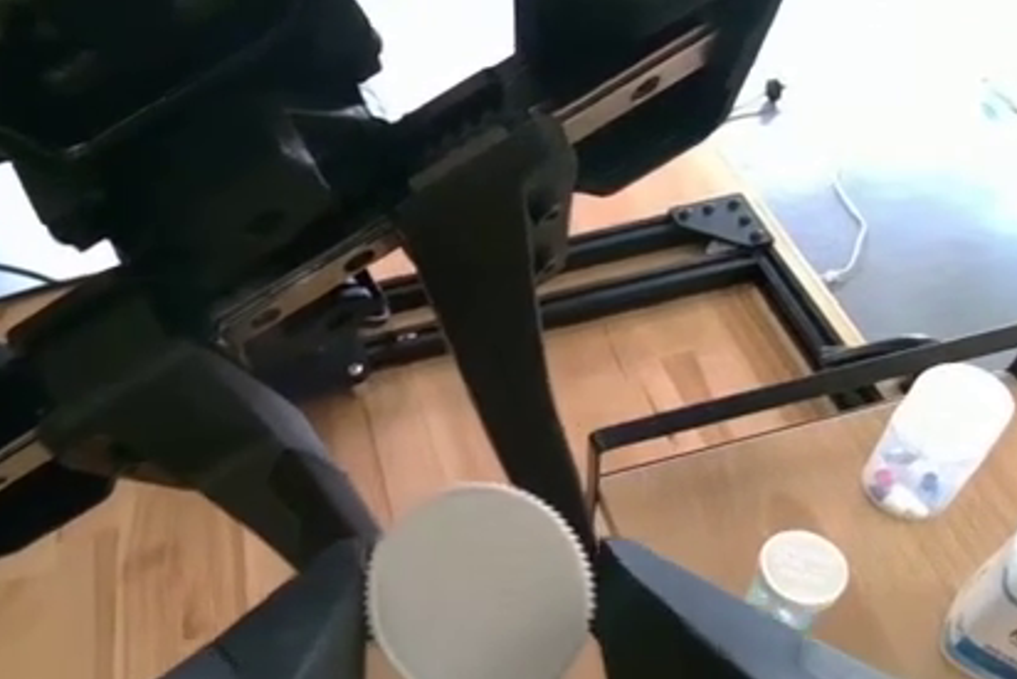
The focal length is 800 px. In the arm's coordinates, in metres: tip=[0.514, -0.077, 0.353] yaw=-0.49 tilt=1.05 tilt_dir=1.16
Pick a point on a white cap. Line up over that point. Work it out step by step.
White cap: at (477, 601)
Going straight down, the gripper lands at: (495, 567)
Offset right in the image ≈ -0.002 m
Offset up in the image ≈ -0.008 m
Image right, in the arm's axes = (cos(yaw), sin(yaw)) = (cos(-0.49), sin(-0.49)) = (0.882, -0.471)
Image up, in the arm's axes = (-sin(yaw), cos(yaw)) = (0.471, 0.882)
Move = offset right * image right + offset up * image up = -0.002 * (0.882, -0.471) + (-0.008) * (0.471, 0.882) = (-0.006, -0.006) m
Target = tip + move = (0.514, -0.077) + (-0.006, -0.006) = (0.508, -0.083) m
Length of the move = sqrt((-0.006)^2 + (-0.006)^2) = 0.008 m
Lined up to begin with (within 0.02 m)? 0.008 < 0.02, so yes
